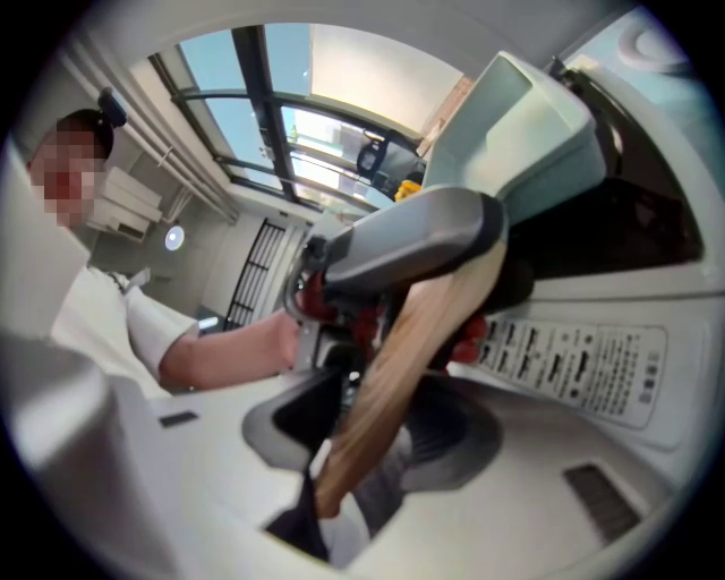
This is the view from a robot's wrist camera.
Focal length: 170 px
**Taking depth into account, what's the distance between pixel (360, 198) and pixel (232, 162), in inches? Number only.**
111.8

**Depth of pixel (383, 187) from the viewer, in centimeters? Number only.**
111.2

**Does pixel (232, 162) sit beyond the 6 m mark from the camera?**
No.

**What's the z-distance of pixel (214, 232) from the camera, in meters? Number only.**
4.289

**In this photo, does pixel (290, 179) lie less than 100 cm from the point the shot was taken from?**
No.

